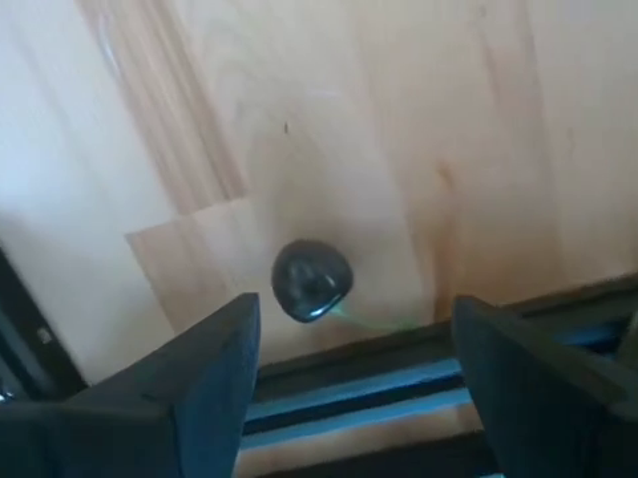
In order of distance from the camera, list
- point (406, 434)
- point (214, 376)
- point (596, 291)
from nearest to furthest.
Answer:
point (214, 376)
point (596, 291)
point (406, 434)

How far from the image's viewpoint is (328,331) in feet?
0.525

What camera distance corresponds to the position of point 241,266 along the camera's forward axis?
0.498ft

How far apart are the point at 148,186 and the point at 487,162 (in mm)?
110

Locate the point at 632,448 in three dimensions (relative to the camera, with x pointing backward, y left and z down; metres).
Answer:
(-0.051, -0.038, 0.025)

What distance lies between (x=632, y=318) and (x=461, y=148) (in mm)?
78

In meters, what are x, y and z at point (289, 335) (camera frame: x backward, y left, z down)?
(-0.162, 0.011, 0.036)

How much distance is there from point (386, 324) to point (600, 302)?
0.072 metres

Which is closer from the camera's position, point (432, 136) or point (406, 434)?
point (432, 136)

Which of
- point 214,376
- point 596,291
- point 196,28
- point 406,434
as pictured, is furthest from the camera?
point 406,434

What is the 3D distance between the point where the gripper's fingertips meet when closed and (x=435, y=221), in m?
0.047

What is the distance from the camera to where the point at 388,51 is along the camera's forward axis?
4.79 inches

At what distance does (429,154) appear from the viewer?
0.132 meters

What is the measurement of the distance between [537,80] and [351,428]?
141 mm

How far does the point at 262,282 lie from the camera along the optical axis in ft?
0.505

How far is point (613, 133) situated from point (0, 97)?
0.620 feet

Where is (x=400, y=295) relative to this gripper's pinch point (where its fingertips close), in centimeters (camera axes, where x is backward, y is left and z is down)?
(-4.3, -1.7, 0.2)

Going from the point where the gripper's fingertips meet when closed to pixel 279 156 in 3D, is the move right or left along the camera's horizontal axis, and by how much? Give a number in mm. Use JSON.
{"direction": "left", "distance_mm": 24}

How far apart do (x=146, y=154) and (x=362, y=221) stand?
0.240 feet

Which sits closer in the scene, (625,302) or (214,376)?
(214,376)

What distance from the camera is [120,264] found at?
15.5 centimetres

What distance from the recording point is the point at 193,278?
0.509ft

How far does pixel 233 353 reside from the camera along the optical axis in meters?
0.079

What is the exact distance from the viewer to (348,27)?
0.120 metres

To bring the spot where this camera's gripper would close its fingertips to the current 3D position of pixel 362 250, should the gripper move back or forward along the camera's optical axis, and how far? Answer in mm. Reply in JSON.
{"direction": "forward", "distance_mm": 37}

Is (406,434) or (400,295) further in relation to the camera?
(406,434)

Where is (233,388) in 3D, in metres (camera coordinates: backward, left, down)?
(-0.080, 0.016, 0.028)
